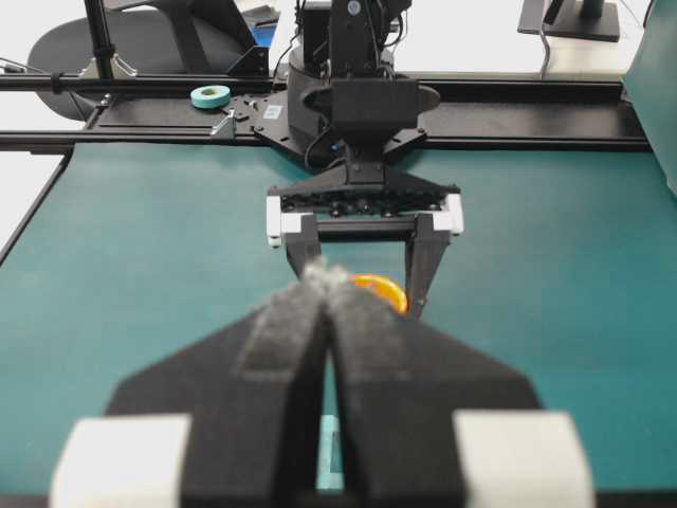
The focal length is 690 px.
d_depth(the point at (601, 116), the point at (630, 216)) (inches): 8.4
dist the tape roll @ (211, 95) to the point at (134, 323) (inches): 18.7
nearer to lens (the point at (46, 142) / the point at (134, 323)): point at (134, 323)
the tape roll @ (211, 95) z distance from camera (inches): 37.6
